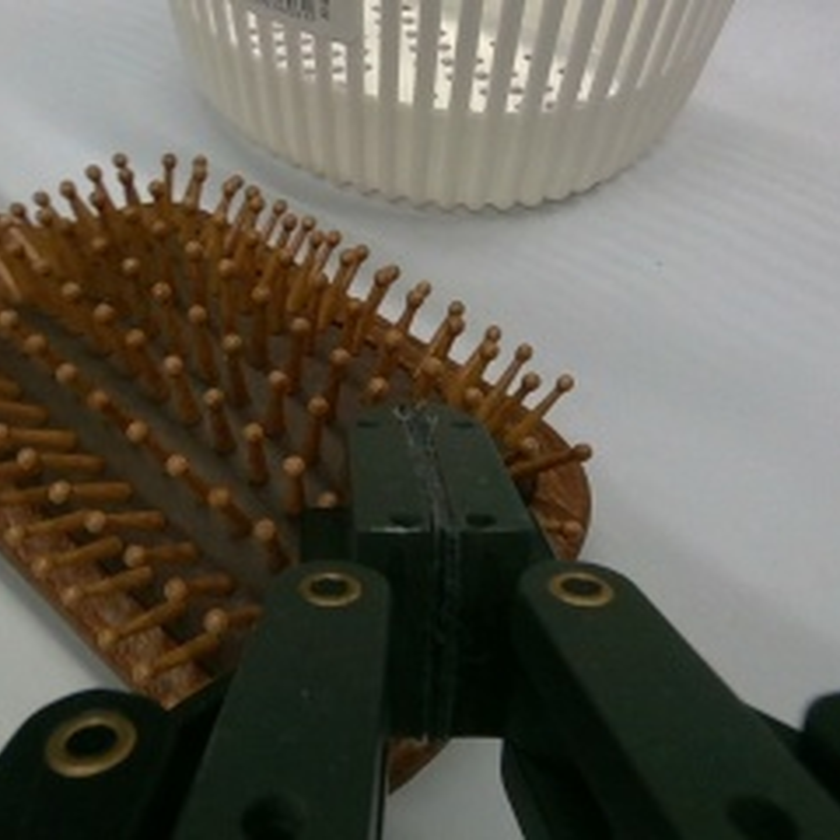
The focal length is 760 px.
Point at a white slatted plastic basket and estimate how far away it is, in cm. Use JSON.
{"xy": [453, 103], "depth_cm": 16.1}
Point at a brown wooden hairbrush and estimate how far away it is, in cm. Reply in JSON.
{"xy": [138, 369], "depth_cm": 13.4}
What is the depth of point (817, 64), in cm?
22.8
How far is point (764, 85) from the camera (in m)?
0.222
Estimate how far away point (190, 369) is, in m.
0.136
